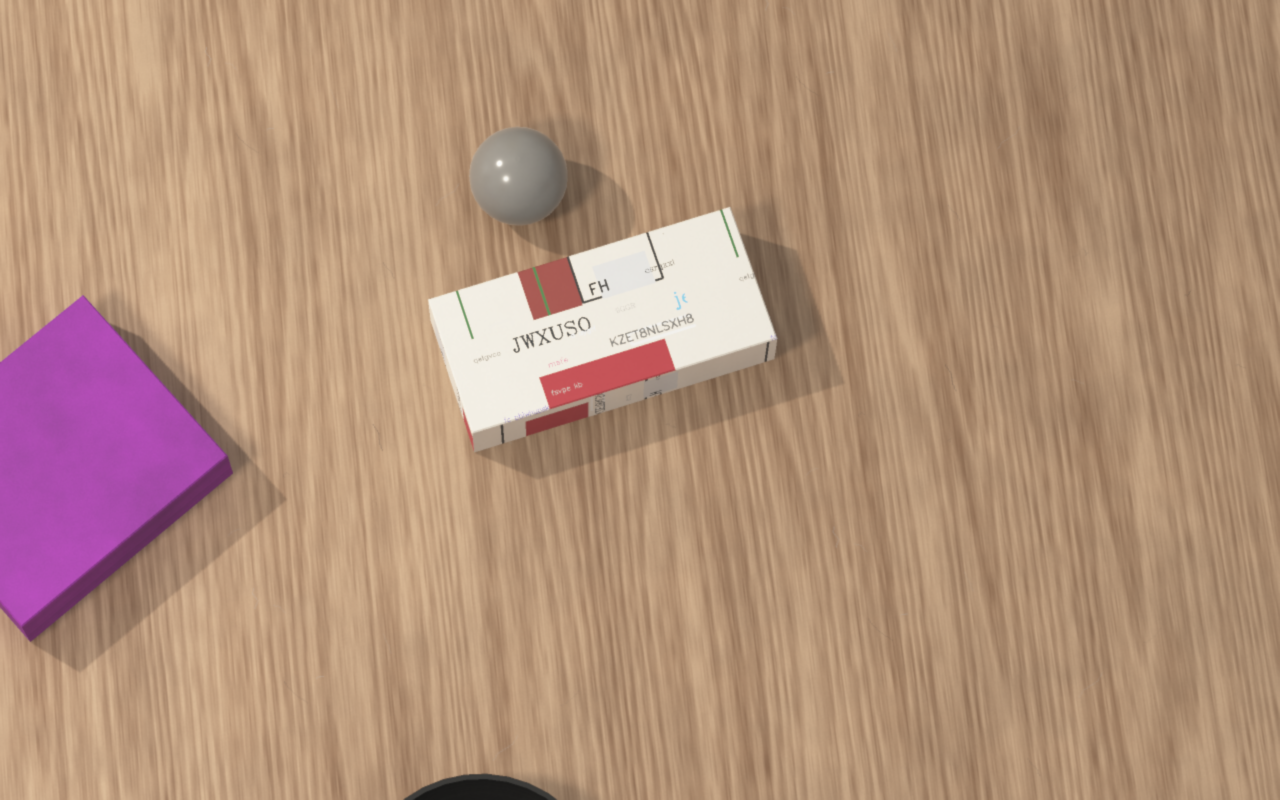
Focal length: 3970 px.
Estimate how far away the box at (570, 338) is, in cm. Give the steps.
Actual size ≈ 18.3 cm
Endpoints: (449, 376), (756, 280)
Apparent size = √((756 − 449)² + (376 − 280)²) = 322 px
Distance = focal length × actual size ÷ apparent size = 3970 × 18.3 ÷ 322 = 225.6 cm
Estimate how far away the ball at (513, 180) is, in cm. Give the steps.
Actual size ≈ 5.5 cm
Endpoints: (484, 210), (552, 142)
Apparent size = √((552 − 484)² + (210 − 142)²) = 96 px
Distance = focal length × actual size ÷ apparent size = 3970 × 5.5 ÷ 96 = 227.4 cm
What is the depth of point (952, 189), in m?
2.318
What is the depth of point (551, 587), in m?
2.245
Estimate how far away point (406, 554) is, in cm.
224.9
